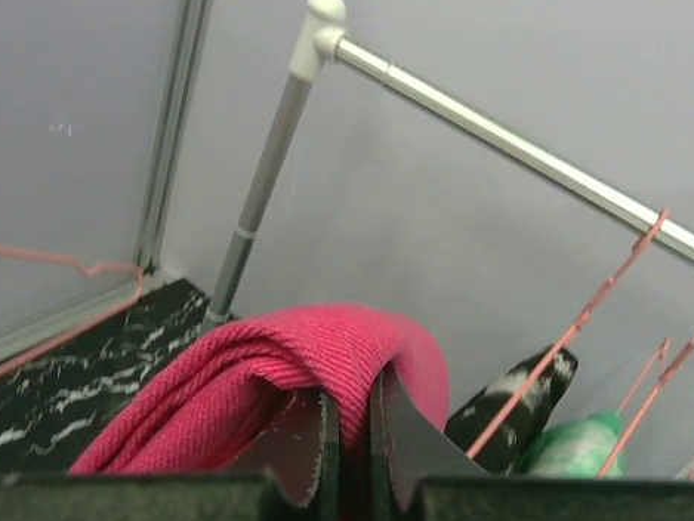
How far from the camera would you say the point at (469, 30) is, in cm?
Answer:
The depth is 66.0 cm.
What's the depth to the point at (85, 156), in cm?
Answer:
Somewhere near 82.0 cm.
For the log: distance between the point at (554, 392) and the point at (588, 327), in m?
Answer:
That's roughly 0.182 m.
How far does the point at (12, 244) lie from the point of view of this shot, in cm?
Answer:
The point at (12, 244) sits about 79.7 cm away.
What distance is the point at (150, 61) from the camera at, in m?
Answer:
Approximately 0.824 m.
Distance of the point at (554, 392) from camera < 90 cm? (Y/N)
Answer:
Y
